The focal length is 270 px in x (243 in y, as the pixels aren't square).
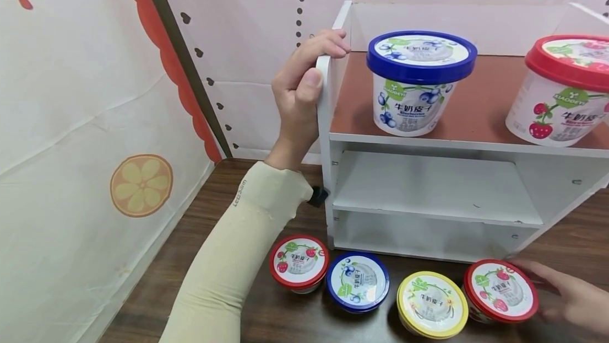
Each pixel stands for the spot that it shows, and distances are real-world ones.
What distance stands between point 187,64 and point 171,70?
1.35 inches

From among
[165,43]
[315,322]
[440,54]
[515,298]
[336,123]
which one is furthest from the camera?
[165,43]

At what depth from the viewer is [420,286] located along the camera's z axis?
37.8cm

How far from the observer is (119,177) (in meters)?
0.482

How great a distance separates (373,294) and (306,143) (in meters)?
0.263

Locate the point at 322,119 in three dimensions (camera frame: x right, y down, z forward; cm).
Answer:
(2.0, -6.1, 28.4)

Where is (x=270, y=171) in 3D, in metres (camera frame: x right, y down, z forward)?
(-0.037, 0.001, 0.310)

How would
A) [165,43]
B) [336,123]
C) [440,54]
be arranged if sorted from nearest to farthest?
1. [440,54]
2. [336,123]
3. [165,43]

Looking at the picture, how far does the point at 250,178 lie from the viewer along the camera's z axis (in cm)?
32.0

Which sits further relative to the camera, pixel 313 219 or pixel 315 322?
pixel 313 219

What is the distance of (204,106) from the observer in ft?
2.115

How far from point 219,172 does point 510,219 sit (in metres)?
0.643

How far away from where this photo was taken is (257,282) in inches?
19.33

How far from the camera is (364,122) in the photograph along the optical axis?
304 millimetres

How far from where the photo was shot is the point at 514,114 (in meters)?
0.260

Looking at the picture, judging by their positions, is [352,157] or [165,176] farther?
[165,176]

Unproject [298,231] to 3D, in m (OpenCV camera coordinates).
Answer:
(-0.011, 0.141, 0.563)

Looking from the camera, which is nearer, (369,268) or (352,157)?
(369,268)

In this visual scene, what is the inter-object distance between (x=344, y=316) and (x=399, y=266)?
0.480ft

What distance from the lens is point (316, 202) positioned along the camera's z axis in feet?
1.207

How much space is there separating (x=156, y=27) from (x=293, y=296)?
0.571 metres

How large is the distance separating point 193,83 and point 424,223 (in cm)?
58.1

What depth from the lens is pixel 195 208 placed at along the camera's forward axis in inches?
25.83
